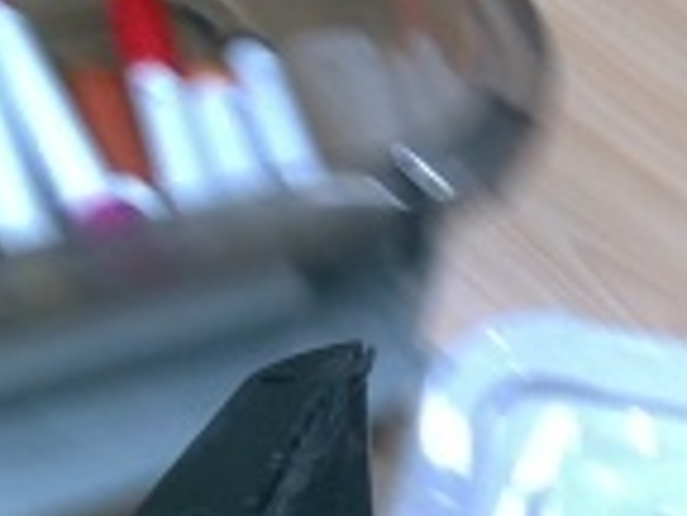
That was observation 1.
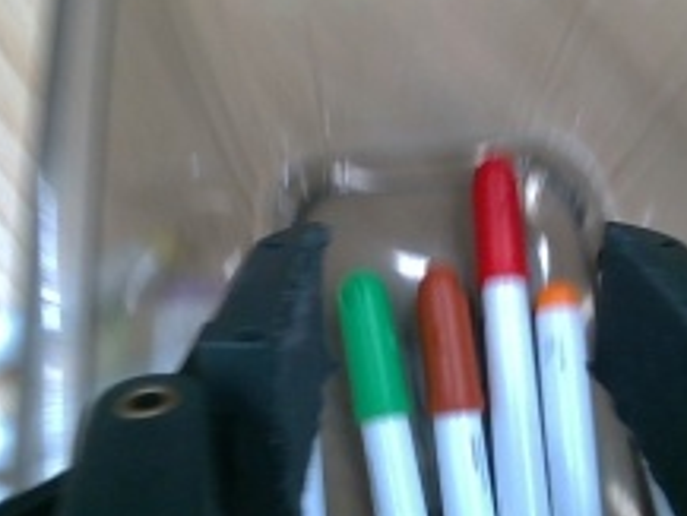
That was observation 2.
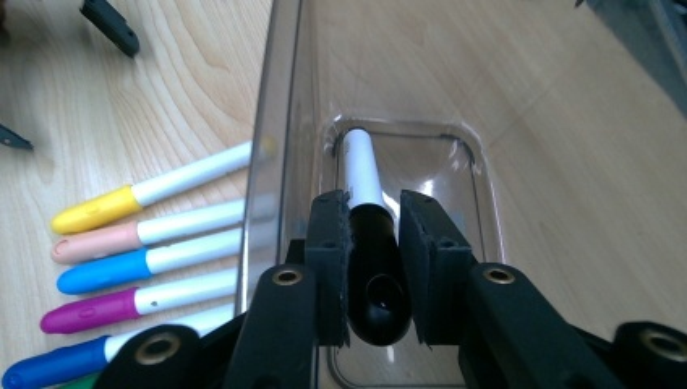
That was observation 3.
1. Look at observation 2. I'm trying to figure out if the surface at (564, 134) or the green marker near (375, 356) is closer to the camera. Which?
The green marker near (375, 356)
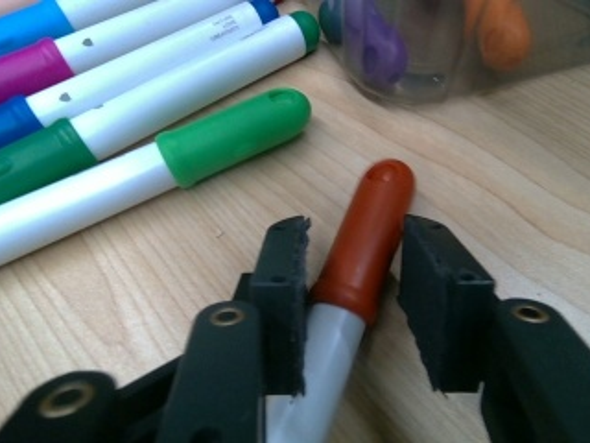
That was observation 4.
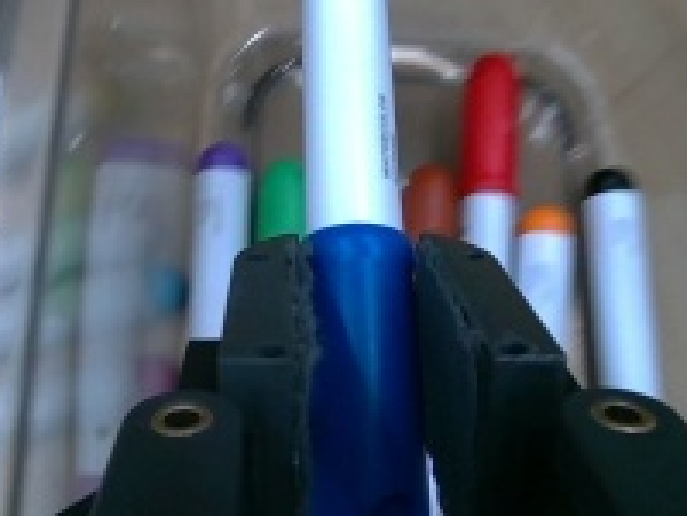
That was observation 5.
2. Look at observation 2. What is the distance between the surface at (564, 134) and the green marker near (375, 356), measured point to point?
11.3 centimetres
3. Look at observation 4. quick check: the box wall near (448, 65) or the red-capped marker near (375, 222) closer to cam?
The red-capped marker
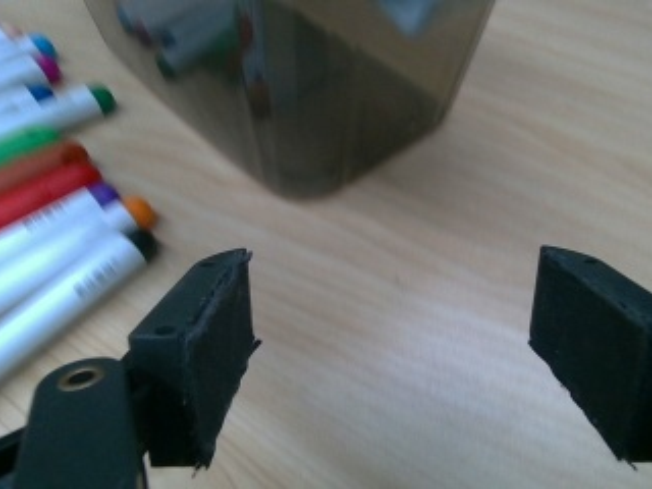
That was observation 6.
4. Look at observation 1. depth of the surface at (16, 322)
15.6 centimetres
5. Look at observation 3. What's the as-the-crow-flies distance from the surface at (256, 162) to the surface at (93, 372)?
16.2 centimetres
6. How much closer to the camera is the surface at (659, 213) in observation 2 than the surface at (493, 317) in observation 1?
5.9 centimetres
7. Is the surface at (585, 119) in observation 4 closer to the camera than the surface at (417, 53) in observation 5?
Yep
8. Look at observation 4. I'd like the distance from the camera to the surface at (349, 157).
13.0 centimetres
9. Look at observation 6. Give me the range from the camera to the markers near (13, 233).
17.9 centimetres
